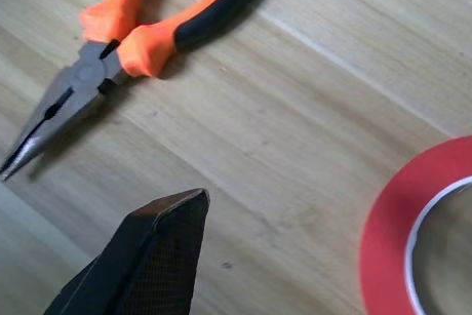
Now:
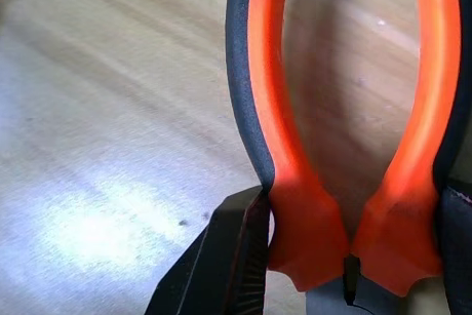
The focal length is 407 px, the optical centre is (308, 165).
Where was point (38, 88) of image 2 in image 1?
out of view
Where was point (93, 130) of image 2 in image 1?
out of view
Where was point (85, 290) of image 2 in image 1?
out of view
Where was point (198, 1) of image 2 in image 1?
out of view
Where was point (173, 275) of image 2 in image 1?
on the gripper
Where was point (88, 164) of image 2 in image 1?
out of view
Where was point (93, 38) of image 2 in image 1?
out of view
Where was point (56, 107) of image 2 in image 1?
out of view
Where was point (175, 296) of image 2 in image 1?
on the gripper
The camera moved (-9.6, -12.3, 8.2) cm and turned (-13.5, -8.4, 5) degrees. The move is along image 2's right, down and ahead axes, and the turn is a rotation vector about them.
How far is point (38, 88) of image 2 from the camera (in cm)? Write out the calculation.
In image 1: out of view, so can't triangulate
Depth ≈ 12.6 cm
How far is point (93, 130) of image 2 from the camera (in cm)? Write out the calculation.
In image 1: out of view, so can't triangulate
Depth ≈ 12.3 cm
